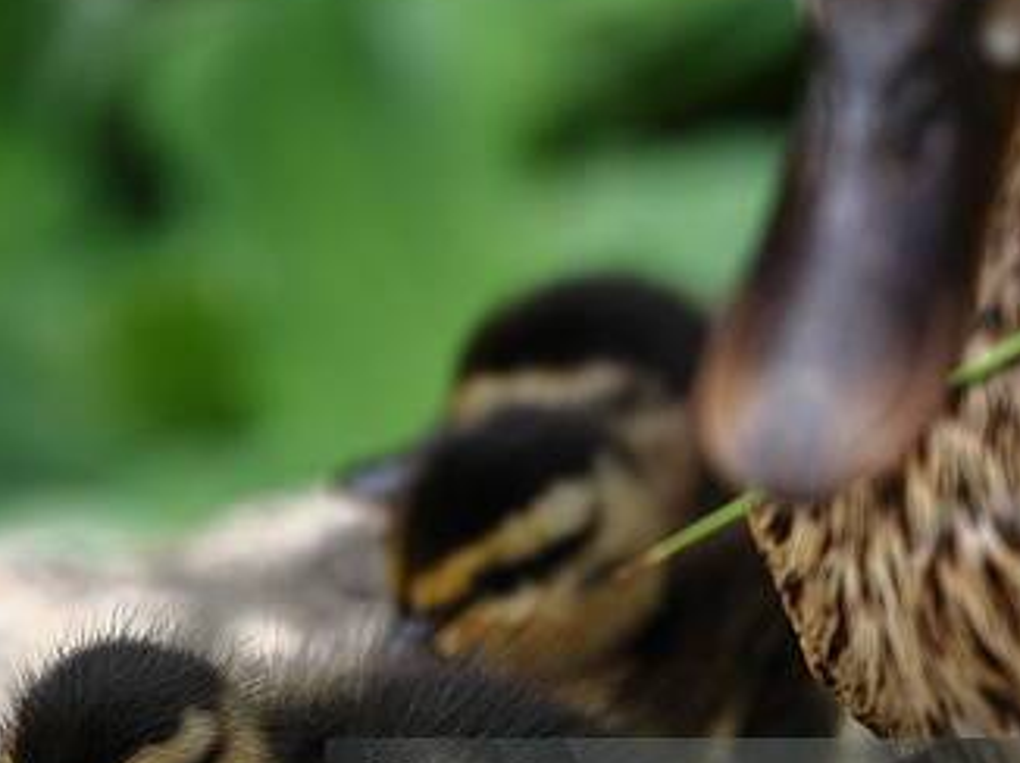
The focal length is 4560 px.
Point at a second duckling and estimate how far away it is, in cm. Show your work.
Position in the image: (574, 589)
Edge pixels: (414, 473), (833, 727)
Span in pixels = sqrt((833 - 414)^2 + (727 - 473)^2) = 490 px
True span ≈ 6.3 cm
Distance from the camera = focal length * true span / span in pixels = 4560 * 6.3 / 490 = 58.6 cm
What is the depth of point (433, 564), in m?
0.580
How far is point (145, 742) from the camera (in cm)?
45.8
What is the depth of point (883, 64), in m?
0.392
